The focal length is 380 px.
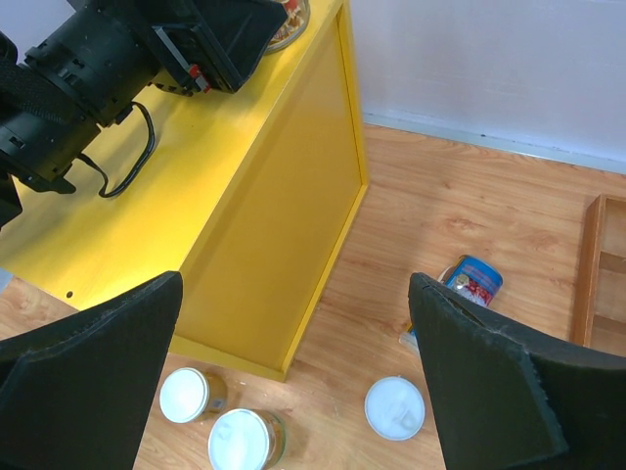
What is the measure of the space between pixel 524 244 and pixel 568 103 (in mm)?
214

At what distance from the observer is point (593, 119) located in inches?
21.90

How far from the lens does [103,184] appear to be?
0.299 meters

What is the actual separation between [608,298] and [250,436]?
0.495 metres

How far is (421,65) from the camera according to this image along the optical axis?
1.957ft

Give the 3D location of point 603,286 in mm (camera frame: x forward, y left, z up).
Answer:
(510, -397, -73)

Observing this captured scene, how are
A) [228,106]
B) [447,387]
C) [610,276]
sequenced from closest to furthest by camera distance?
[447,387]
[228,106]
[610,276]

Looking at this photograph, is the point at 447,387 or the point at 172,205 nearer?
the point at 447,387

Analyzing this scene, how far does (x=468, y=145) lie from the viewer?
0.648m

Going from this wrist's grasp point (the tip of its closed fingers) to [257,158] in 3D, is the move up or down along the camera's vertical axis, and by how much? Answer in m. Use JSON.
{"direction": "up", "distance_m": 0.079}

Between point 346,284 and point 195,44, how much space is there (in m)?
0.422

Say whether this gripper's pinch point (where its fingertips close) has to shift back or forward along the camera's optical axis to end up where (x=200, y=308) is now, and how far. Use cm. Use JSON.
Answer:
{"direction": "forward", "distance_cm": 14.3}

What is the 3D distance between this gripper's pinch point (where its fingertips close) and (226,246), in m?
0.164

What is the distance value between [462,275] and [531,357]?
459 millimetres

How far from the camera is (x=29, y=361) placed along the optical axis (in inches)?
2.87

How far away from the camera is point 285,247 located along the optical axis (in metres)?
0.418

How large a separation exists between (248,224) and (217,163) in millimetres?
64

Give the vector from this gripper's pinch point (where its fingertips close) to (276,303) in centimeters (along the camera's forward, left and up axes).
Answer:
(29.5, 3.3, -6.3)

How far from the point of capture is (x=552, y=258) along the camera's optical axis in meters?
0.541

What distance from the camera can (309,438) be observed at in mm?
506

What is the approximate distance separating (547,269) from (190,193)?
504mm

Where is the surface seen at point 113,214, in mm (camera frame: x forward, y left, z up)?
(283, 147, 13)

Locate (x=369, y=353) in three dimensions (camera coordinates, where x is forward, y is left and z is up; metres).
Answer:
(0.537, -0.083, -0.171)

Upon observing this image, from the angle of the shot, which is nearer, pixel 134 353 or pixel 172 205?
pixel 134 353

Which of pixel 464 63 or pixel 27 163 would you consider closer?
pixel 27 163

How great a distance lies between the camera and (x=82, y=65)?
0.740 feet

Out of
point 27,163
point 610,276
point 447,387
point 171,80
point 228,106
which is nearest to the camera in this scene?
point 447,387
